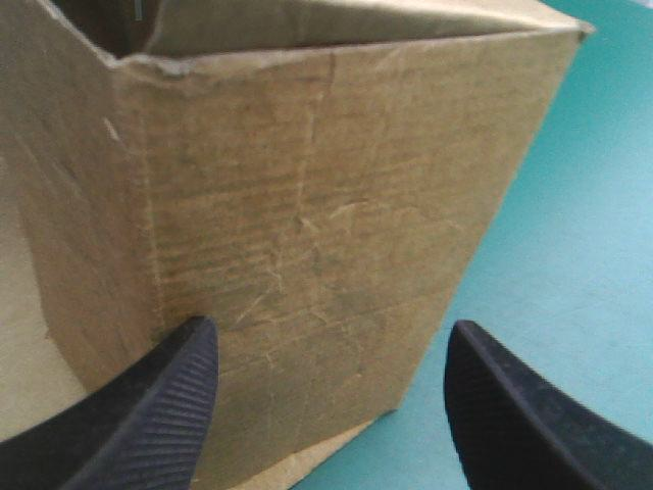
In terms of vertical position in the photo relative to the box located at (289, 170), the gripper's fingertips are further down.
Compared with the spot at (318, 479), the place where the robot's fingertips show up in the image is higher.
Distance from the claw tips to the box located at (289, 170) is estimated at 5 centimetres.
